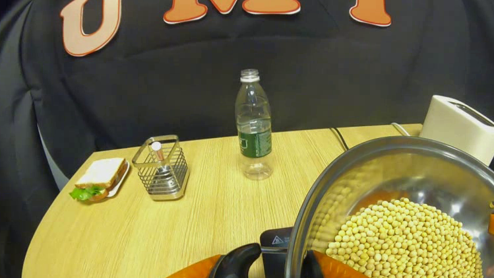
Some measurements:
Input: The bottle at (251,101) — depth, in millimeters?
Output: 342 mm or so.
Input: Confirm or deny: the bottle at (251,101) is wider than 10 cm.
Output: No
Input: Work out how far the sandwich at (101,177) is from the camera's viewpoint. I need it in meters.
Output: 0.371 m, roughly.
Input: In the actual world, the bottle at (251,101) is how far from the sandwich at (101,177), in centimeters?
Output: That's roughly 38.0 cm.
